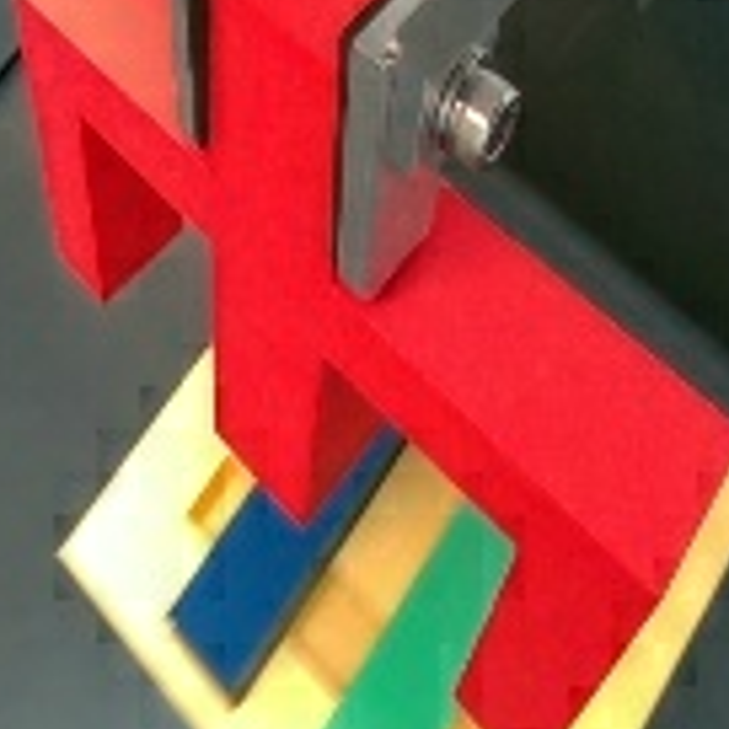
Input: Checking: how far is the spot at (399, 147) from my camera right now?
Output: about 119 millimetres
Input: How much more depth does the spot at (324, 683) have than the spot at (431, 249)?
Output: about 217 millimetres
Input: Camera-wise, the spot at (554, 522) or the spot at (29, 522), which is closer?
Output: the spot at (554, 522)
Input: Can you estimate how far the spot at (399, 147) is from the spot at (511, 720)?
Output: about 99 millimetres
Input: depth from camera for the spot at (174, 313)
Output: about 474 millimetres
Input: what is distance between the spot at (29, 522) and the spot at (324, 683)
Output: about 181 millimetres
